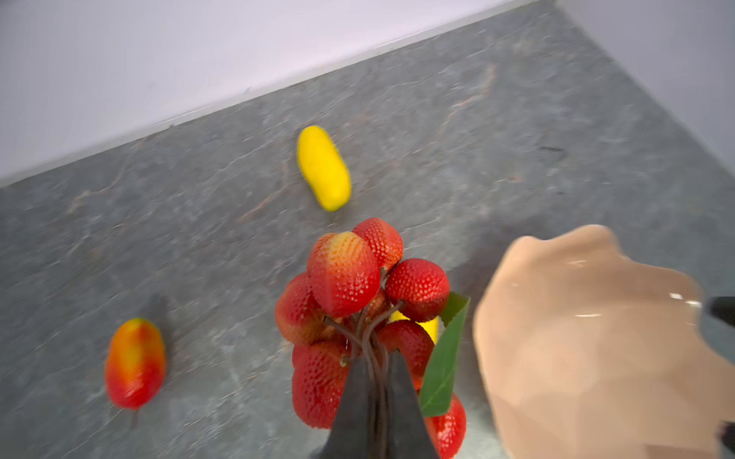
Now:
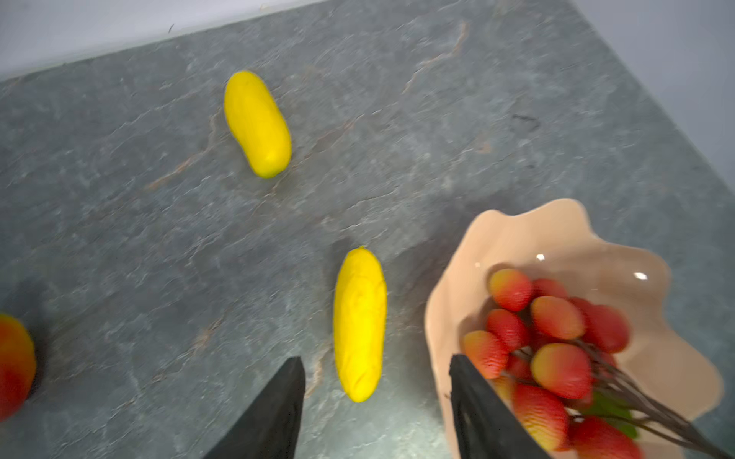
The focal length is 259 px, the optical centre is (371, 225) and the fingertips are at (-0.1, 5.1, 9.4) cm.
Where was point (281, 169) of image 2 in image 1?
[343, 203]
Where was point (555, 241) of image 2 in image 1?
[588, 263]
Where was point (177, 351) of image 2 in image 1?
[266, 353]
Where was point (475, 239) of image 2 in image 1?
[512, 262]
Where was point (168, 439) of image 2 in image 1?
[263, 425]
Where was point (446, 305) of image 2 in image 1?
[490, 319]
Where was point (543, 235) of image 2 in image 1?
[576, 258]
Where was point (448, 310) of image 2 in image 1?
[493, 323]
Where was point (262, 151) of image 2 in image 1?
[329, 190]
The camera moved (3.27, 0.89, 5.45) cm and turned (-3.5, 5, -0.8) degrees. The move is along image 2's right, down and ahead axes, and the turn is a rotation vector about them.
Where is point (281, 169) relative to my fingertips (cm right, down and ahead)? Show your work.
In image 1: (343, 203)
Lens distortion: small
Corrected for the turn = (343, 203) rotated by (3.5, -5, 0.8) degrees = (320, 186)
Disparity in x = 320 - 281 = 39 px
Pixels from centre = 320 - 371 = -51 px
Depth = (focal length * move right - pixels from centre * move ahead) / disparity = (259 * 3.27 - (-51) * 5.45) / 39 = (846.93 - (-277.95)) / 39 = 1124.88 / 39 = 28.8 cm
Right of the camera ≈ -10.0 cm
Down from the camera ≈ -5.8 cm
From the fingertips = (right, down, depth) - fingertips = (-10.0, -5.8, 28.8) - (-0.1, 5.1, 9.4) = (-9.9, -10.9, 19.4) cm
Between the fingers? no
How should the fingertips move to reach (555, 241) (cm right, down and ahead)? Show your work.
In image 1: (588, 263)
Lens distortion: small
Corrected for the turn = (588, 263) rotated by (3.5, -5, 0.8) degrees = (550, 248)
Disparity in y = 248 - 241 = 7 px, too small to triangulate
Depth ≈ 27.1 cm
Right of the camera = (x - centre x) * depth / focal length = (555 - 371) * 27.1 / 259 = 19.3 cm
Down from the camera = (y - centre y) * depth / focal length = (241 - 225) * 27.1 / 259 = 1.7 cm
From the fingertips = (right, down, depth) - fingertips = (19.3, 1.7, 27.1) - (-0.1, 5.1, 9.4) = (19.4, -3.4, 17.7) cm
Between the fingers? no
